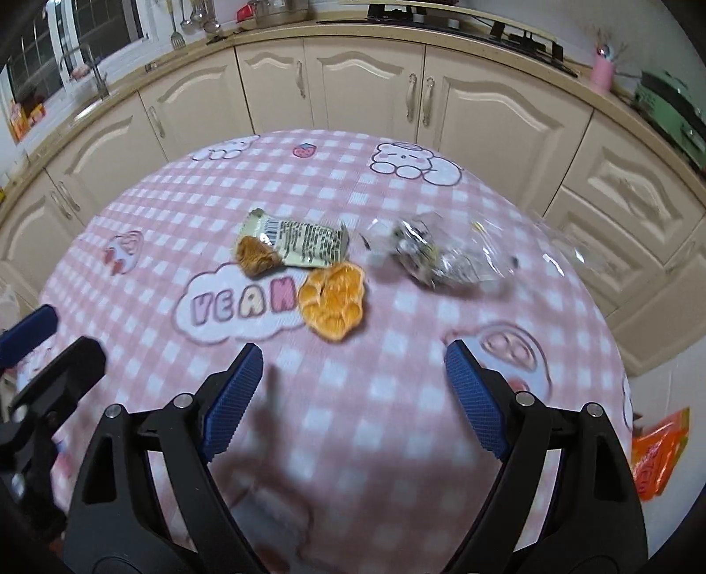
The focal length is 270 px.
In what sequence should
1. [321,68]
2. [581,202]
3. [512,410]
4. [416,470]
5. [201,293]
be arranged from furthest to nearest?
[321,68]
[581,202]
[201,293]
[416,470]
[512,410]

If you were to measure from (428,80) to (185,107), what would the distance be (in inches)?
33.91

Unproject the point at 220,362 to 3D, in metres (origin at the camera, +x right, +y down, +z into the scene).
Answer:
(-0.071, 0.048, 0.127)

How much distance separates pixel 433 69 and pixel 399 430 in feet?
2.258

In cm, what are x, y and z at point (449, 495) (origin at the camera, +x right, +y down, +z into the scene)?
(4.3, 10.2, 8.7)

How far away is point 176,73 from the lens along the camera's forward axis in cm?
62.2

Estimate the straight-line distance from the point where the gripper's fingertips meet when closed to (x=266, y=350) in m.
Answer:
0.046

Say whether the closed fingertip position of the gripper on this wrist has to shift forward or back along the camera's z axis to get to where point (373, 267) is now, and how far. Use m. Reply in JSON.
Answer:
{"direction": "forward", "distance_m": 0.028}

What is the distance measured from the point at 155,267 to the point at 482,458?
238 mm

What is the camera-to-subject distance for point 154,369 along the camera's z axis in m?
0.122

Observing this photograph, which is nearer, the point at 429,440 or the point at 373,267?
the point at 429,440

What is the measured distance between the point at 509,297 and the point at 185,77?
3.764 feet

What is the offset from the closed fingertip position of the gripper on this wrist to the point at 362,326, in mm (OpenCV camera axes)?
(3, -9, 8)

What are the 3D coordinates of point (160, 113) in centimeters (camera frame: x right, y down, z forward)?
(-69.9, -57.1, 67.0)

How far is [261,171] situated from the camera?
0.711 ft

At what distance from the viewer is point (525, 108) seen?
1.398 feet

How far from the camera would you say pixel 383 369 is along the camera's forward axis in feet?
0.408

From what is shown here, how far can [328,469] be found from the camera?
3.85 inches

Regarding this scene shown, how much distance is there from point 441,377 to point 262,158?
9.05 inches

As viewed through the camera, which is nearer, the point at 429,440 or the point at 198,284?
the point at 429,440

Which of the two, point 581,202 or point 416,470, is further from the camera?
point 581,202

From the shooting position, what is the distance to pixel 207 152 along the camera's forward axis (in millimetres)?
249

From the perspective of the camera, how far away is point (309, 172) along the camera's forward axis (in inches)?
8.30

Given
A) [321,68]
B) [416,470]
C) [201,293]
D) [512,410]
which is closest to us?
[512,410]

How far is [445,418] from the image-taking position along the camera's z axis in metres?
0.109

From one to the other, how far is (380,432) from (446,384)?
3.9 cm

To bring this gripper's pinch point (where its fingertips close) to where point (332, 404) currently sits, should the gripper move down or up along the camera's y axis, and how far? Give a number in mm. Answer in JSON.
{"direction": "down", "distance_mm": 25}
